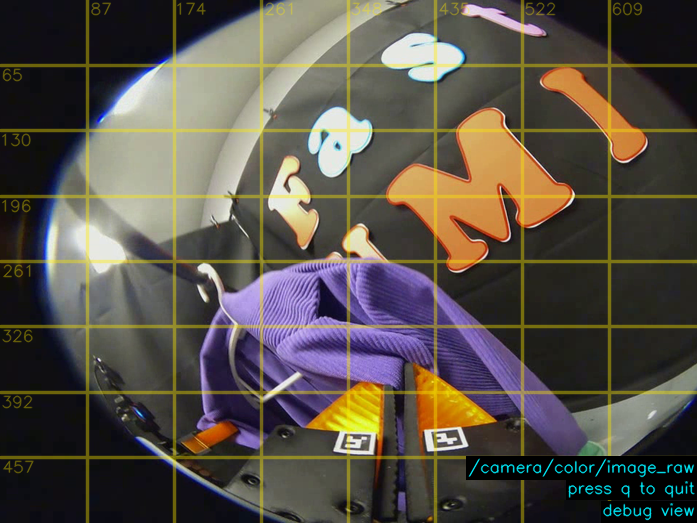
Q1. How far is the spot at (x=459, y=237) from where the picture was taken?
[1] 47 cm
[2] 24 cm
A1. 1

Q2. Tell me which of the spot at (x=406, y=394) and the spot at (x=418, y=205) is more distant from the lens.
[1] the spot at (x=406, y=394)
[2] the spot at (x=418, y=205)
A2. 2

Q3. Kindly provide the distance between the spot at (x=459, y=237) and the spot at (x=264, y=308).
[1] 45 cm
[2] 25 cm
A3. 1

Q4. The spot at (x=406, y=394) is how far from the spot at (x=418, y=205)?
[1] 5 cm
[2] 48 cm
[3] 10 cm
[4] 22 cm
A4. 2

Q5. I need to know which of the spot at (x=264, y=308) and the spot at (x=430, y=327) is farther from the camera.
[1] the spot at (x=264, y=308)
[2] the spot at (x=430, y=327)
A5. 1

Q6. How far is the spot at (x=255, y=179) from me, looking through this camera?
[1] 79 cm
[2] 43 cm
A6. 1

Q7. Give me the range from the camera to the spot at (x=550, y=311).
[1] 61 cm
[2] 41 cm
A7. 2

